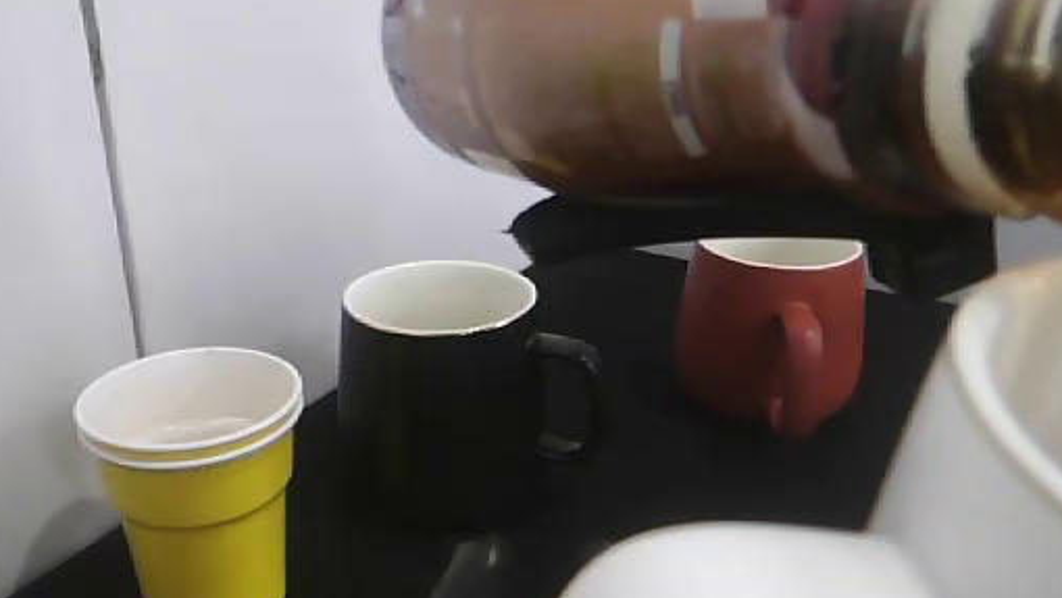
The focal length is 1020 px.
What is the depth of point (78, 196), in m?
0.383
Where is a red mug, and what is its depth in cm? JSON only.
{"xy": [771, 334], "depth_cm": 48.2}
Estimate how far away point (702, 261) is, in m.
0.504
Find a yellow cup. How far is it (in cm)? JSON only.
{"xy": [223, 569], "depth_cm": 35.1}
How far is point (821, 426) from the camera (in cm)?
50.6
